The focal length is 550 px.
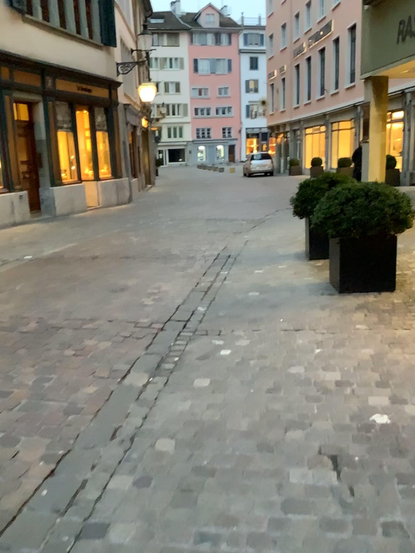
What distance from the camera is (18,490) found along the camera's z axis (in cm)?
220

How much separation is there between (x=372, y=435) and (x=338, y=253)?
271cm

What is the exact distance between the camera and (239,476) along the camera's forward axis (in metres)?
2.24

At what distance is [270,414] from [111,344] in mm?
1491

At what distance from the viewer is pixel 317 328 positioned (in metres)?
4.04

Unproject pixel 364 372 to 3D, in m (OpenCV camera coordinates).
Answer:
(0.90, 0.56, 3.20)

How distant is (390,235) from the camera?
4.86m

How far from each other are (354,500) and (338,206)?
3.34 metres

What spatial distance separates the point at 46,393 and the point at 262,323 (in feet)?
5.91

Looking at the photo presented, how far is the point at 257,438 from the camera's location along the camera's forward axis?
254 cm

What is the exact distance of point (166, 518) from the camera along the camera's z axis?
200 centimetres

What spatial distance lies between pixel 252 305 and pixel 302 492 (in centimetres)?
270

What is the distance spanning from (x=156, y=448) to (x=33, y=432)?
0.63 meters

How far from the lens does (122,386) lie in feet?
10.4

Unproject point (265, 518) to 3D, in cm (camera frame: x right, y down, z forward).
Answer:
(21, 87, 198)

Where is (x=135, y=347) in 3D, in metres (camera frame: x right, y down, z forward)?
(-0.50, 0.49, 3.82)

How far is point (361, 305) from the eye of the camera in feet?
15.0

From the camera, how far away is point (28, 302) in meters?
4.81

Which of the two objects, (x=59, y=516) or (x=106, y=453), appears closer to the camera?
(x=59, y=516)
